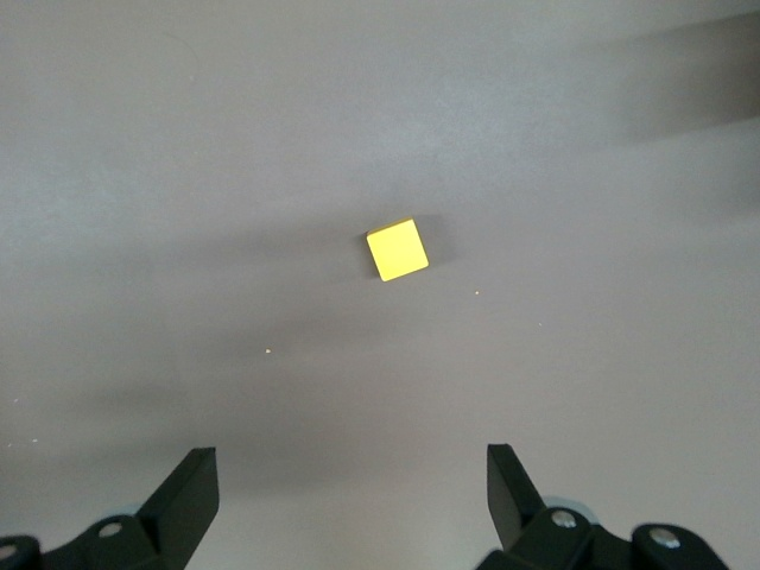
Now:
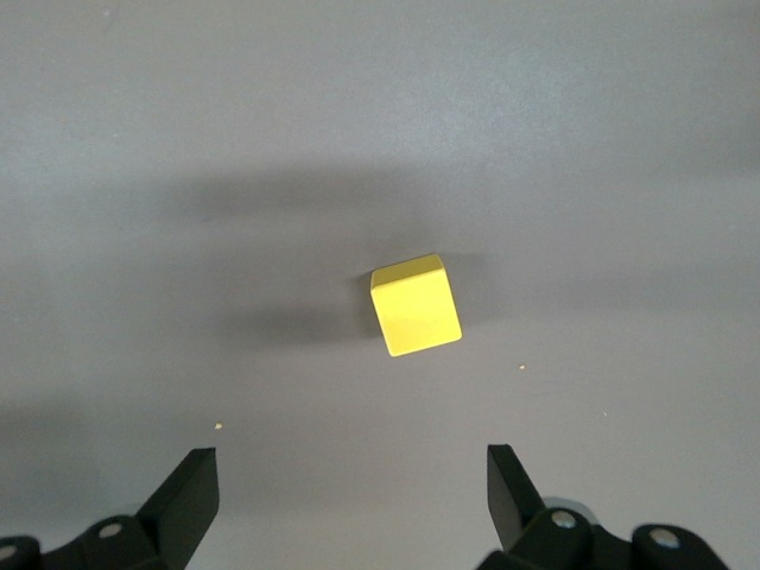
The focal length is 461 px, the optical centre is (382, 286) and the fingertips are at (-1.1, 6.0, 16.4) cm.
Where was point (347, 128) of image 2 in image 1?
[344, 137]
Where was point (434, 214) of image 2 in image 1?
[406, 189]
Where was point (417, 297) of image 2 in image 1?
[397, 240]
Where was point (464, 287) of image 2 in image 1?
[430, 237]
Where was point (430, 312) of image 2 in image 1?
[406, 249]
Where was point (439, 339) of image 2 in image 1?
[414, 267]
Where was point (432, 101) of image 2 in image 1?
[399, 116]
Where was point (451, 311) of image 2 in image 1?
[420, 249]
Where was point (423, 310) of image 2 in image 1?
[401, 248]
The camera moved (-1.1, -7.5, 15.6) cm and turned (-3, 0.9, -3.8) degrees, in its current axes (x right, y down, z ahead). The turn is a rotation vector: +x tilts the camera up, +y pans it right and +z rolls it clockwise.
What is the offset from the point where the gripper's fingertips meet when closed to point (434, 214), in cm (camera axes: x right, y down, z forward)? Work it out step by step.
Match in image 1: (406, 189)
Lens distortion: small
With the camera's turn undone = (406, 189) rotated by (3, -0.9, 3.8) degrees = (406, 165)
Shift in y = 165 - 214 = -49 px
Pixels from centre = 165 - 286 = -121 px
Depth = (focal length * move down - pixels from centre * move ahead) / shift = (461 * (-7.5) - (-121) * 15.6) / (-49) = (-3457.5 - (-1887.6)) / (-49) = -1569.9 / (-49) = 32.0 cm
Right of the camera = (x - centre x) * depth / focal length = (434 - 382) * 32.0 / 461 = 3.6 cm
Down from the camera = (y - centre y) * depth / focal length = (214 - 286) * 32.0 / 461 = -5.0 cm
From the fingertips = (right, down, depth) - fingertips = (3.6, -5.0, 32.0) - (-1.1, 6.0, 16.4) = (4.7, -11.0, 15.6) cm
Between the fingers? no
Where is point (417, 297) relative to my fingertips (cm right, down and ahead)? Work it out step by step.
Match in image 1: (397, 240)
Lens distortion: small
With the camera's turn undone = (397, 240) rotated by (3, -0.9, 3.8) degrees = (394, 216)
Shift in y = 216 - 297 = -81 px
Pixels from centre = 216 - 286 = -70 px
Depth = (focal length * move down - pixels from centre * move ahead) / shift = (461 * (-7.5) - (-70) * 15.6) / (-81) = (-3457.5 - (-1092)) / (-81) = -2365.5 / (-81) = 29.2 cm
Right of the camera = (x - centre x) * depth / focal length = (417 - 382) * 29.2 / 461 = 2.2 cm
Down from the camera = (y - centre y) * depth / focal length = (297 - 286) * 29.2 / 461 = 0.7 cm
From the fingertips = (right, down, depth) - fingertips = (2.2, 0.7, 29.2) - (-1.1, 6.0, 16.4) = (3.3, -5.3, 12.8) cm
Between the fingers? no
